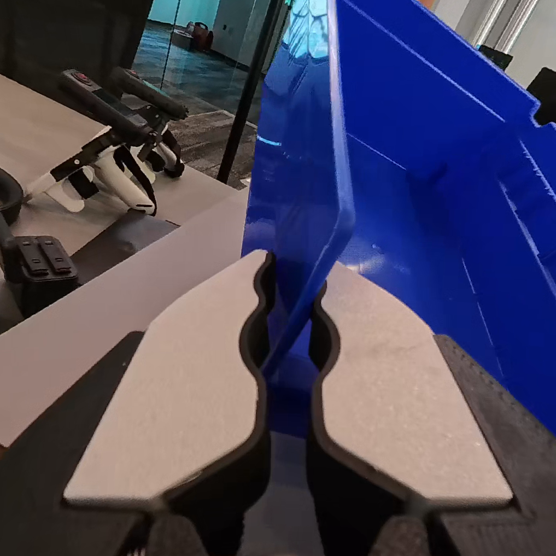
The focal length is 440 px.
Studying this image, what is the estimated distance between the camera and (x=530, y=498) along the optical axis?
6.0 centimetres

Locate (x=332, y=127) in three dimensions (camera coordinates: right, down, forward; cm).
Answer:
(1.7, -4.3, 12.8)

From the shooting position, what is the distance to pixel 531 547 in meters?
0.06

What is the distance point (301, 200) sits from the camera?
136 millimetres

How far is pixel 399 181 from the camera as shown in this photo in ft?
1.14

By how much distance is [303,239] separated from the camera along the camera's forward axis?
12.5 cm

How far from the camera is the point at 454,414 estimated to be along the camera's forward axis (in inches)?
2.89

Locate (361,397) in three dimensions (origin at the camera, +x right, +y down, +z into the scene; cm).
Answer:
(1.5, 2.1, 7.7)

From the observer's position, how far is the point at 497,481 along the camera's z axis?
63 millimetres

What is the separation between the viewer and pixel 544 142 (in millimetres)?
311

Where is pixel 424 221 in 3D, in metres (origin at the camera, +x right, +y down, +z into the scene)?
(0.112, -0.042, 0.329)

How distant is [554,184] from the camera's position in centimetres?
28.9
